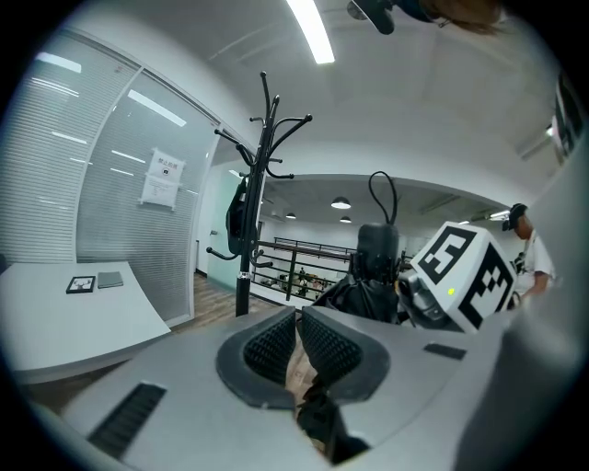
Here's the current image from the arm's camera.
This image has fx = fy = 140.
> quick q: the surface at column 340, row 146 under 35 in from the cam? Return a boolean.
false
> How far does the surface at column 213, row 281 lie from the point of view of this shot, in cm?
approx. 253.1 cm
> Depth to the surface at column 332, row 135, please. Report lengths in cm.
approx. 189.9 cm
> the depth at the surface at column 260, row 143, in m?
approx. 0.444 m
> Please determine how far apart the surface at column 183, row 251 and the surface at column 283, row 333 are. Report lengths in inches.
approx. 65.0 in
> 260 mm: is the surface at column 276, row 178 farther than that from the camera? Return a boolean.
true
